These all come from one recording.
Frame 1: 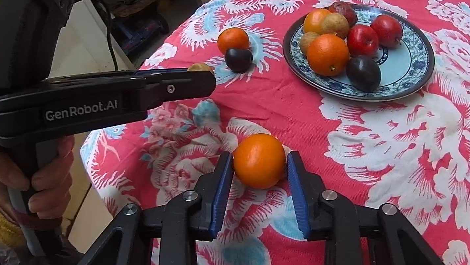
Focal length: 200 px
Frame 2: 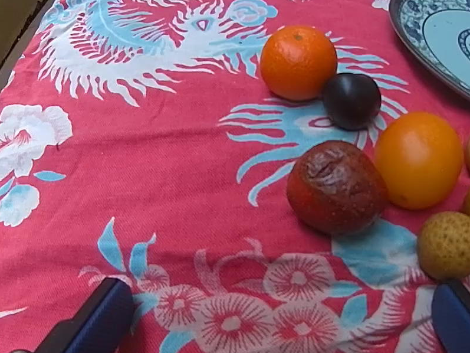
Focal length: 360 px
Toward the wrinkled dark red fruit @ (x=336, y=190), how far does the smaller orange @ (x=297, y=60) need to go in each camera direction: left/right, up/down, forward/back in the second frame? 0.4 inches right; 2.1 inches down; 1.3 inches back
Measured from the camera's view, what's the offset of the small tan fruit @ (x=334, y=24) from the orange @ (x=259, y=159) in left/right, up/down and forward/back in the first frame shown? 2.4 inches right; 3.8 inches up; 1.6 inches forward
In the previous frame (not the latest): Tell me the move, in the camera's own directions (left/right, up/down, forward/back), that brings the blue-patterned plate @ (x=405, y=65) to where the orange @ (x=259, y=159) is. 5.1 inches left; 2.6 inches down; 1.5 inches back
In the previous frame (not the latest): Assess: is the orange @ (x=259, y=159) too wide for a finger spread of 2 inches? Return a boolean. false
